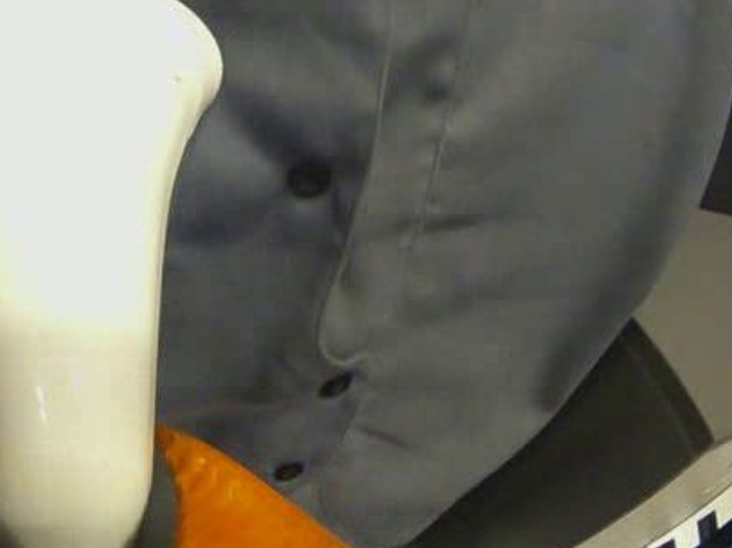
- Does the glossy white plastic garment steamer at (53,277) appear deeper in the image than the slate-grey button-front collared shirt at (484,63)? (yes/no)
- no
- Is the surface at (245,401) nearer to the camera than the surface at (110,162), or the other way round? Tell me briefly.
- The closer one is the surface at (110,162).
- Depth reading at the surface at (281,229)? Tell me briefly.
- Close to 258 mm.
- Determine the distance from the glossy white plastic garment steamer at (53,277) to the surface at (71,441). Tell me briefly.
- approx 38 mm
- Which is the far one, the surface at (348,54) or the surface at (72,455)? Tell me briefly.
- Farther: the surface at (348,54)
